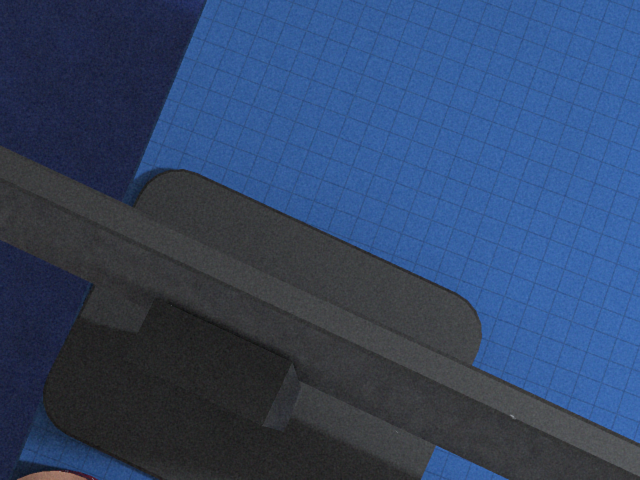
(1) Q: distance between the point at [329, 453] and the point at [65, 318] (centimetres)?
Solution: 92.5cm.
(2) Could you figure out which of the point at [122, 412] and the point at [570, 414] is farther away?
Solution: The point at [122, 412].
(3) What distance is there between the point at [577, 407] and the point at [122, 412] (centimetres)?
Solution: 26.4cm.
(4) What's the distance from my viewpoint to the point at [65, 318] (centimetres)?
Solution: 156.8cm.
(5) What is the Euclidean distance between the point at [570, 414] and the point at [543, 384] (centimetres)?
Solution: 44.5cm.
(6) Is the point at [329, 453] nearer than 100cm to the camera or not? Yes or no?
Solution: Yes.
